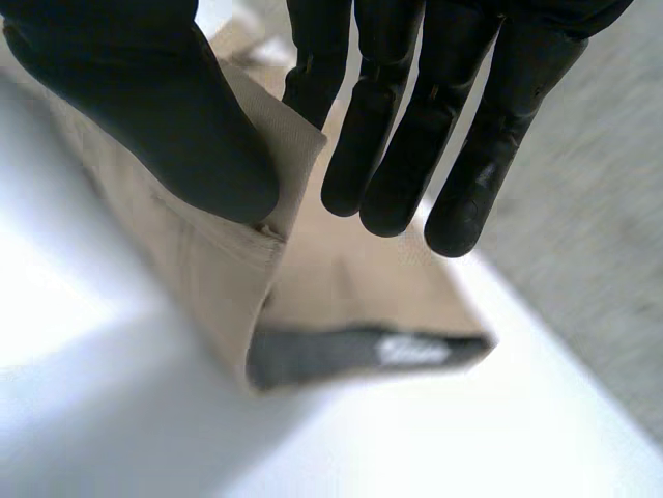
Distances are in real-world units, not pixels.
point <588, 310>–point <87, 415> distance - 22.1 inches
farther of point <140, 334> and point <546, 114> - point <546, 114>
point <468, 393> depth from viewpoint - 16.1 inches
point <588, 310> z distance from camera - 20.7 inches
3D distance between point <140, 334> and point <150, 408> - 2.0 inches
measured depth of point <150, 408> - 10.4 inches
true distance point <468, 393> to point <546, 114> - 14.2 inches
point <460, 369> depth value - 16.6 inches
